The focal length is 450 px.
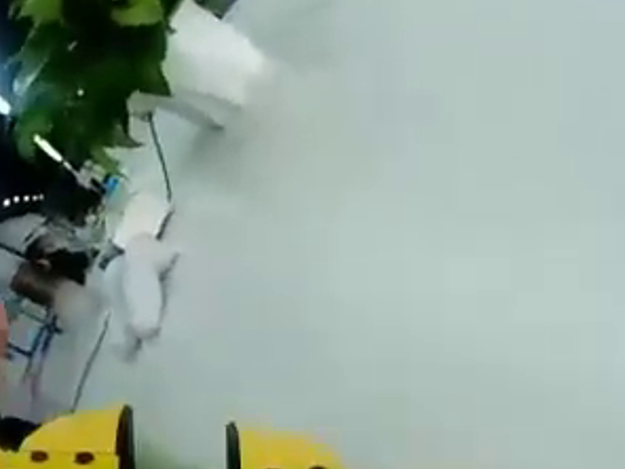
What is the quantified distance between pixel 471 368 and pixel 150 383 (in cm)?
31.6

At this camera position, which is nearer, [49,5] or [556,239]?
[556,239]

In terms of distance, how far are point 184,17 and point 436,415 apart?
498 mm

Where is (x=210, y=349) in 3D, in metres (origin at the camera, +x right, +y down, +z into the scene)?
(-0.068, 0.080, 0.294)

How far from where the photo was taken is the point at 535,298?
0.384 feet

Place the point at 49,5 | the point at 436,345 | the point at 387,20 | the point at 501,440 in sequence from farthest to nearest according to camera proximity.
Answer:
the point at 49,5, the point at 387,20, the point at 436,345, the point at 501,440

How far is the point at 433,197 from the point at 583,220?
0.234ft

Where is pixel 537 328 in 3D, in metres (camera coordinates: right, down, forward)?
(0.064, 0.026, 0.112)

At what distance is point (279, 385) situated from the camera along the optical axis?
0.21 metres

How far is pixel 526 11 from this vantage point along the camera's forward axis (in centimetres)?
16.0

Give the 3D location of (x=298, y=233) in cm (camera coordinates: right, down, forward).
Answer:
(-0.8, -0.1, 26.7)

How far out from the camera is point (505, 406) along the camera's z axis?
0.356 feet

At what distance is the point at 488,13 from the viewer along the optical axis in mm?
184

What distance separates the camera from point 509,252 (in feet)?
0.43

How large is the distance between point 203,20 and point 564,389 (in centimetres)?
53.5

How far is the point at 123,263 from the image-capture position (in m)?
0.45

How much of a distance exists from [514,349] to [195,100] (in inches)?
19.13

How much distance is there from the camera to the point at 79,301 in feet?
2.73

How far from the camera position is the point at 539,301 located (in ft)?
0.38

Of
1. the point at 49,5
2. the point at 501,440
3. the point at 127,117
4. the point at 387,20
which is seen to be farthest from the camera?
the point at 127,117

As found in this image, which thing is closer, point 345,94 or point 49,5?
point 345,94

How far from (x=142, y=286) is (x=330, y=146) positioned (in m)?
0.25

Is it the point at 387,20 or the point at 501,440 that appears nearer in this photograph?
the point at 501,440
